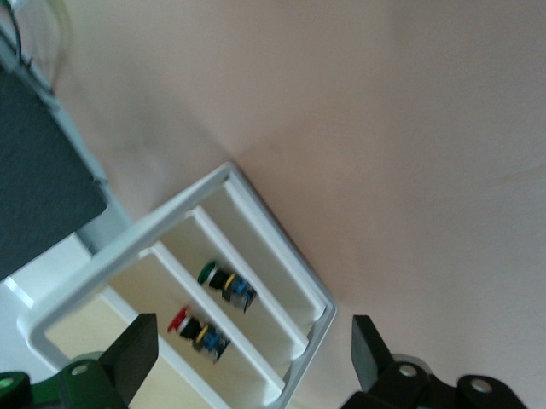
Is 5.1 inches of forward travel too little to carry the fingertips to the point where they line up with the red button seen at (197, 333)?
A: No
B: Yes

B

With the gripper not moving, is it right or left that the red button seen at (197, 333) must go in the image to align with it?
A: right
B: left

A

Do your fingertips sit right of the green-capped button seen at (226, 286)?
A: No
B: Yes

B

